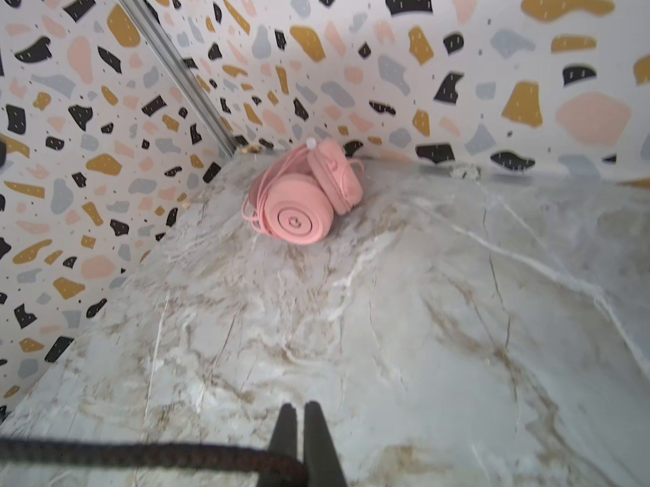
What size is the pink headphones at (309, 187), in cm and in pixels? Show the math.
Physical size: about 15.7 cm
Edges: (265, 233), (343, 153)
Size in the image = sqrt((343 - 265)^2 + (233 - 153)^2) = 112 px
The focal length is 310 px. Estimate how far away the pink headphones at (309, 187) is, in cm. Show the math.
Depth = focal length * physical size / size in the image = 310 * 15.7 / 112 = 43.5 cm
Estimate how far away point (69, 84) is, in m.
0.570
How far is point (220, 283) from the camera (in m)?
0.507
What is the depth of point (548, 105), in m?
0.331
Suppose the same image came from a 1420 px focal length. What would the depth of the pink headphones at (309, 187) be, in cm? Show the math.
Depth = focal length * physical size / size in the image = 1420 * 15.7 / 112 = 199.1 cm
